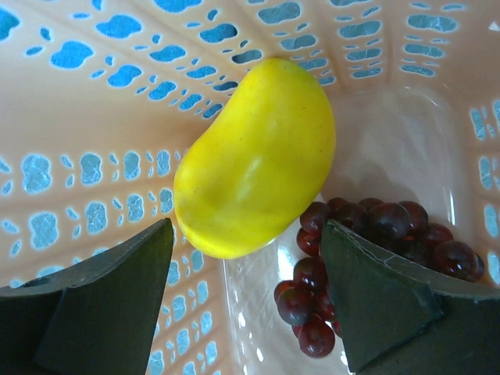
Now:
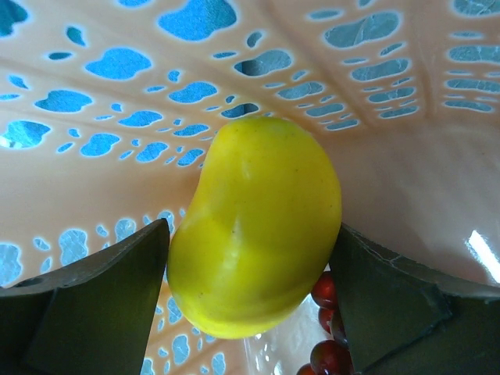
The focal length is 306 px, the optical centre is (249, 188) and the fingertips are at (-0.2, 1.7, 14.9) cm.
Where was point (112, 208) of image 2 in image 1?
[123, 141]
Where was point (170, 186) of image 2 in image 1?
[170, 128]
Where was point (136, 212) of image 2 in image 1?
[141, 148]
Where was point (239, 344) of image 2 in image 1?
[220, 272]
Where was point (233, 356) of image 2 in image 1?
[215, 285]
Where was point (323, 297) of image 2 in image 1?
[308, 222]
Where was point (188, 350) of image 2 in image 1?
[179, 274]
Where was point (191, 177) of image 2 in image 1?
[188, 122]
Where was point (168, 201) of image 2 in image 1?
[167, 142]
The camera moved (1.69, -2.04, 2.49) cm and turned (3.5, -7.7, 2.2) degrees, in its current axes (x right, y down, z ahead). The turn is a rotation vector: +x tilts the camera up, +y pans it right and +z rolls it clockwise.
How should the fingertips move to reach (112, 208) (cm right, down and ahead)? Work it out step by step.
Same point in image 1: (123, 141)
Lens distortion: small
Corrected for the turn = (123, 141) rotated by (-3.5, 7.7, -2.2) degrees = (168, 165)
Shift in x = 168 - 112 = 56 px
Pixels from centre = 168 - 249 = -81 px
Depth = (focal length * move right - pixels from centre * move ahead) / shift = (306 * 1.69 - (-81) * 2.49) / 56 = (517.14 - (-201.69)) / 56 = 718.83 / 56 = 12.8 cm
Right of the camera = (x - centre x) * depth / focal length = (112 - 249) * 12.8 / 306 = -5.7 cm
Down from the camera = (y - centre y) * depth / focal length = (208 - 188) * 12.8 / 306 = 0.8 cm
Offset = (right, down, depth) - fingertips = (-5.7, 0.8, 12.8) - (-0.2, 1.7, 14.9) = (-5.5, -0.9, -2.1) cm
Would the fingertips close on that exact spot? no
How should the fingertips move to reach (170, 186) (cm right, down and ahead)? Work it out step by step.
Same point in image 1: (170, 128)
Lens distortion: small
Corrected for the turn = (170, 128) rotated by (-3.5, 7.7, -2.2) degrees = (211, 151)
Shift in x = 211 - 170 = 41 px
Pixels from centre = 211 - 249 = -38 px
Depth = (focal length * move right - pixels from centre * move ahead) / shift = (306 * 1.69 - (-38) * 2.49) / 41 = (517.14 - (-94.62)) / 41 = 611.76 / 41 = 14.9 cm
Right of the camera = (x - centre x) * depth / focal length = (170 - 249) * 14.9 / 306 = -3.8 cm
Down from the camera = (y - centre y) * depth / focal length = (186 - 188) * 14.9 / 306 = -0.1 cm
Offset = (right, down, depth) - fingertips = (-3.8, -0.1, 14.9) - (-0.2, 1.7, 14.9) = (-3.6, -1.8, 0.0) cm
Would the fingertips close on that exact spot? maybe
